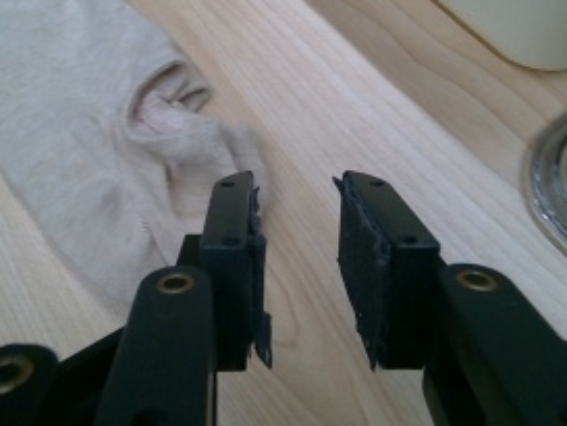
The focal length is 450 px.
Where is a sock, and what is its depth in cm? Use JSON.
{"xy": [84, 90], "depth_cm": 19.2}
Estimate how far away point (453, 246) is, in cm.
16.0
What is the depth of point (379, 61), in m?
0.190
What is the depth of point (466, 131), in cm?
17.6
